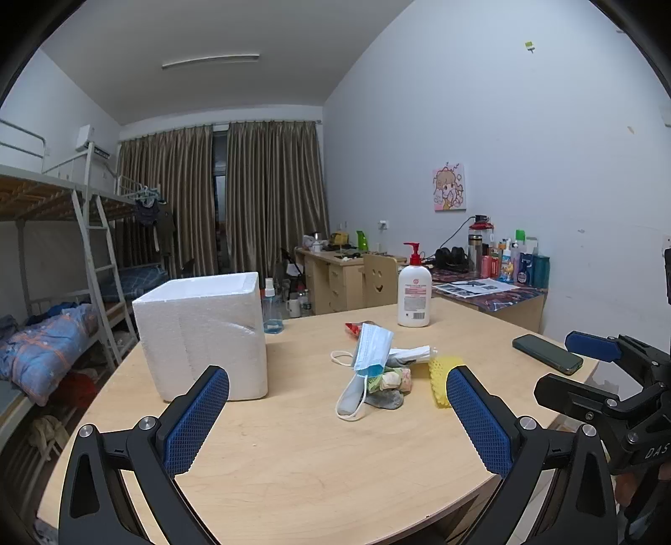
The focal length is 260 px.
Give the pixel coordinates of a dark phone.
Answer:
(547, 354)

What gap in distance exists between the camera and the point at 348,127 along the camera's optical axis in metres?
2.67

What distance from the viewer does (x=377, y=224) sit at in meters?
2.41

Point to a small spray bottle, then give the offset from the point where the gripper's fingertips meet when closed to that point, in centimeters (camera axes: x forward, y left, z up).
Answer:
(271,308), offset (44.8, 14.9, -0.3)

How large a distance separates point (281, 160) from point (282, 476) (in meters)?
3.89

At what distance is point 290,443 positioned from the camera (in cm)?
25.6

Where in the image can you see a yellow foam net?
(440,380)

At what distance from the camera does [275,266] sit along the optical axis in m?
3.51

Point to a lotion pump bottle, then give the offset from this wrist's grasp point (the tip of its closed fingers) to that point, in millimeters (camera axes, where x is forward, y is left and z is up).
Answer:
(414,289), offset (434, -175, 40)

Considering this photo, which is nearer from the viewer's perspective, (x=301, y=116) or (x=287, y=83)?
(x=287, y=83)

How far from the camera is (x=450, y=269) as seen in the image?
4.281 ft

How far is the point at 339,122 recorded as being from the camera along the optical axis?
2904 mm

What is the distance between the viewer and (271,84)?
256.4cm

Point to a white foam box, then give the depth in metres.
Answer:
[201, 336], 0.294 metres

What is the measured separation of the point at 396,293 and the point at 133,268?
340.2 centimetres

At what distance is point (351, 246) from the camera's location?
3026 mm

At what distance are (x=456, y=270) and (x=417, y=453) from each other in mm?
1211

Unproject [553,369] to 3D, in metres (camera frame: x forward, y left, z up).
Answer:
(0.332, -0.396, -0.141)

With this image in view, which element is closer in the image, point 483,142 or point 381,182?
point 483,142

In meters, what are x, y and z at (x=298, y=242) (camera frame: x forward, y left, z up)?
(3.716, 0.561, 0.720)

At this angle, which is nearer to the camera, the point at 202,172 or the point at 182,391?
the point at 182,391

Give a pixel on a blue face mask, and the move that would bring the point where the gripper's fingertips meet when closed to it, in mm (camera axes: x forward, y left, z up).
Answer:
(371, 348), offset (218, -48, -43)

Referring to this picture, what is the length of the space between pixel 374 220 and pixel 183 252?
2.65 metres
